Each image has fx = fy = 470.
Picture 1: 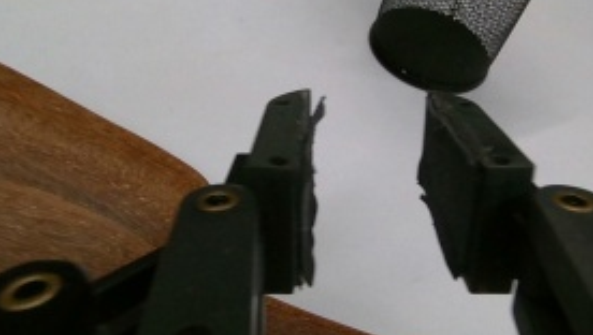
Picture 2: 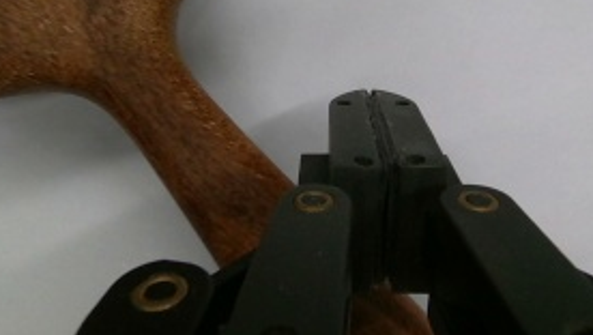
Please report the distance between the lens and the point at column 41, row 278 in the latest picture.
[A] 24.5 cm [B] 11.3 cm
B

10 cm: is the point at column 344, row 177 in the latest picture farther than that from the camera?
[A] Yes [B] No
B

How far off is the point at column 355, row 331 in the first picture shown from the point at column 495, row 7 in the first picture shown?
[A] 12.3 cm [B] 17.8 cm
B

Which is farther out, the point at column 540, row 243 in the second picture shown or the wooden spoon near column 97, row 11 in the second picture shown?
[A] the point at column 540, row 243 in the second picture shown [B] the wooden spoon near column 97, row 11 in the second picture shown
B

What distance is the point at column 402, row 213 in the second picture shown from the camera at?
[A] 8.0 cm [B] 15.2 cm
A

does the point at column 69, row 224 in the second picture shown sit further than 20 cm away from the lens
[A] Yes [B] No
B

